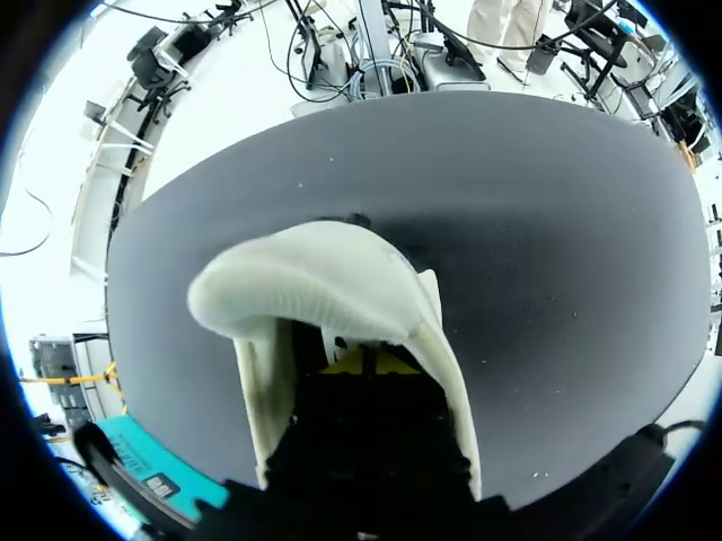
Input: Distance of point 428,182 relative to point 331,169 (inches)? Roughly is fine. Leave out the unit.
Output: 3
Input: From the camera, how far is point 428,182 (inches)? Roughly is fine. Leave out the unit.
Output: 6
Input: Which sits further from the lens, point 331,169 or point 460,324?
Output: point 331,169
